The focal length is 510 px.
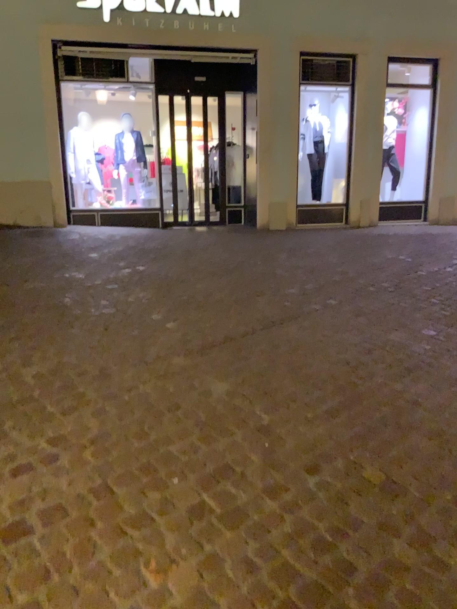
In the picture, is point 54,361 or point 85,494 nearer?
point 85,494

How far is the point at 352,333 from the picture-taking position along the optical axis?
365 cm

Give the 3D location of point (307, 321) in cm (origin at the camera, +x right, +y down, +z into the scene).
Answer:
(60, 18, 383)

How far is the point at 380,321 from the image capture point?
12.8 feet

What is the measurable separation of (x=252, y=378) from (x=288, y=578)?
1.38m

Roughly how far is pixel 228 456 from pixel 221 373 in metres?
0.80

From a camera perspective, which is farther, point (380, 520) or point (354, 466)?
point (354, 466)

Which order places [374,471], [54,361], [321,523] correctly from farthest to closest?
[54,361], [374,471], [321,523]

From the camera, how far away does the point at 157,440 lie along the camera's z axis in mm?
2320

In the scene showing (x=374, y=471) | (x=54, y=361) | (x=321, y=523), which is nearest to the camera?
(x=321, y=523)

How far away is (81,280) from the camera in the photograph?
177 inches

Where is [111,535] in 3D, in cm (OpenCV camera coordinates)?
(-41, 83, 178)

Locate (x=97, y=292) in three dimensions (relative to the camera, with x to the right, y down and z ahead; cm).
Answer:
(-108, -4, 422)

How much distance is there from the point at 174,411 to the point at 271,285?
2.26m

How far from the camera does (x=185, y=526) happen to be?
1847 millimetres

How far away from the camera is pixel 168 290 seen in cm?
438

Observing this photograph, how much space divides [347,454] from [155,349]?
144 cm

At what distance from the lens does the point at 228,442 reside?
2334 mm

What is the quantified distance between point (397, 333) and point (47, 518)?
2.71 meters

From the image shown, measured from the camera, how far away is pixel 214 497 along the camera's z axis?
6.54 feet

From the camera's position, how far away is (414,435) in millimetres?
2486

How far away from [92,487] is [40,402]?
740mm

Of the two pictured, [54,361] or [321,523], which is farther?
[54,361]
